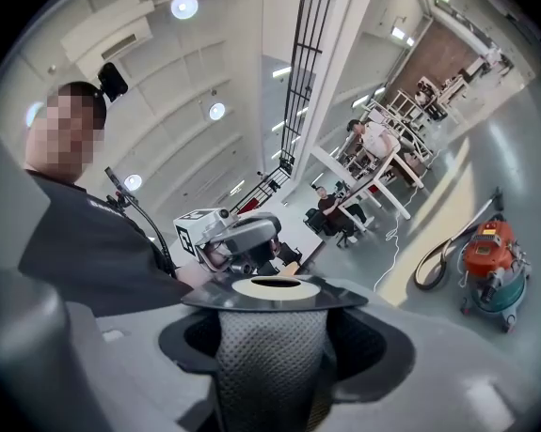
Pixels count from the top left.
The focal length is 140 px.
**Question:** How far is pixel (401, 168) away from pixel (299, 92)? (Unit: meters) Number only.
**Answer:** 3.117

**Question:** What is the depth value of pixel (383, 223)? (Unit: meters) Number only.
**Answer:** 1.954

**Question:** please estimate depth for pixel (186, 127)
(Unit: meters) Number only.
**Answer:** 4.418

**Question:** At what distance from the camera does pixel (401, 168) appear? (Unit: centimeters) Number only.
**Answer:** 170.9

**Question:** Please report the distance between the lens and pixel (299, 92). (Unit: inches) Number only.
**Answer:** 120.3

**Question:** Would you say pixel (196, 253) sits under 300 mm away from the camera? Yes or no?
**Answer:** Yes.

